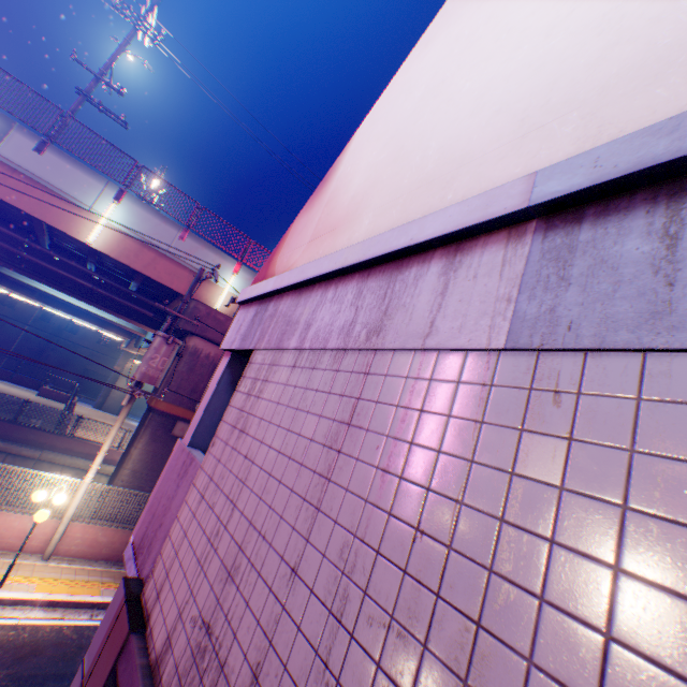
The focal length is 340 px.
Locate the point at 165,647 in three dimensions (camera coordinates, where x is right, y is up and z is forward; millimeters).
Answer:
(-1071, -1834, 2070)

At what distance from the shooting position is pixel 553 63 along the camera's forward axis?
5.89 feet

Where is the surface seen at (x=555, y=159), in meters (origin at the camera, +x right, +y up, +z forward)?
(0.92, 0.80, 1.49)

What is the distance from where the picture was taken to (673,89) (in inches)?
48.0

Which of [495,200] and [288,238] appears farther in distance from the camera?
[288,238]

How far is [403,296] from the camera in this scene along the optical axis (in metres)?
1.84

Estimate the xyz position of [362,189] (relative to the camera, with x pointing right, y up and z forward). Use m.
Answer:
(0.16, 1.35, 3.01)

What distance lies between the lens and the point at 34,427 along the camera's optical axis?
18.1 meters

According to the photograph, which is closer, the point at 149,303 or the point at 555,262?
the point at 555,262

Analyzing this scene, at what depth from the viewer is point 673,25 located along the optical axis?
4.40 ft

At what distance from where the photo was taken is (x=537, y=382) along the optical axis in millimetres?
1116

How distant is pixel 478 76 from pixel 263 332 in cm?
254

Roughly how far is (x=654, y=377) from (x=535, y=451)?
0.36 m

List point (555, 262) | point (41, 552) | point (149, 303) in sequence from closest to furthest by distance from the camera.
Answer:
point (555, 262), point (41, 552), point (149, 303)

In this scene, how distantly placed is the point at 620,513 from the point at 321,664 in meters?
1.14

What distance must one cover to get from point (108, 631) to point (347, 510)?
248 cm

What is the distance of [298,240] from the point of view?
371 cm

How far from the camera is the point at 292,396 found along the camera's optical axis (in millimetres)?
2287

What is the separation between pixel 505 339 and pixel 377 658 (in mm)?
1144

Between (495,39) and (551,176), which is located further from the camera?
(495,39)

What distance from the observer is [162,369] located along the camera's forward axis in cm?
1070

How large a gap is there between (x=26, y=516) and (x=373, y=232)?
43.5 ft

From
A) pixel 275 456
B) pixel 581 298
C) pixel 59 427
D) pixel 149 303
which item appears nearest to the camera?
pixel 581 298
